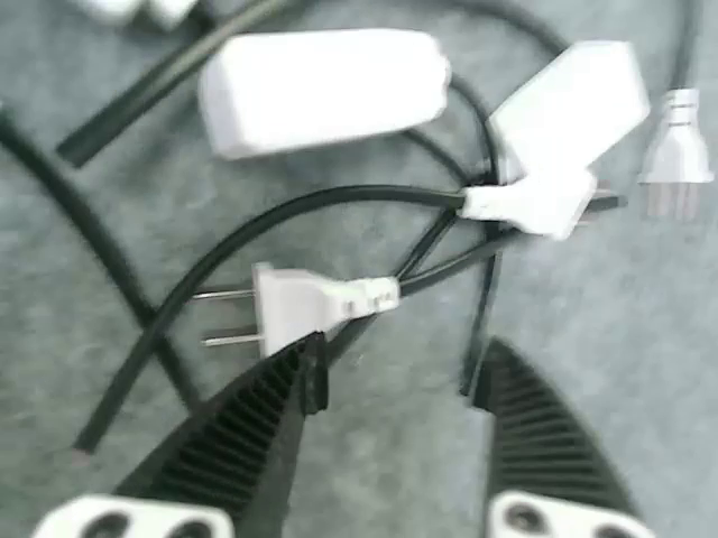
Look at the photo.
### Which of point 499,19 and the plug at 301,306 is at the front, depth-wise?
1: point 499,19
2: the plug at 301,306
2

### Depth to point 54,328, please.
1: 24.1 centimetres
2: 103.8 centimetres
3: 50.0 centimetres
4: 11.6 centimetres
4

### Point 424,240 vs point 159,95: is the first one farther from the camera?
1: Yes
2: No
1

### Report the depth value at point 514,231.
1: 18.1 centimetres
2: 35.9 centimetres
1

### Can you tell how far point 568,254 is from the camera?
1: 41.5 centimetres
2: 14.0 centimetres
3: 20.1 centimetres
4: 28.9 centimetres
3

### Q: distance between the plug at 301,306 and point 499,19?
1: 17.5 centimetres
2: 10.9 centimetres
2

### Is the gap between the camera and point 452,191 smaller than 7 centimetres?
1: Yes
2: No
2

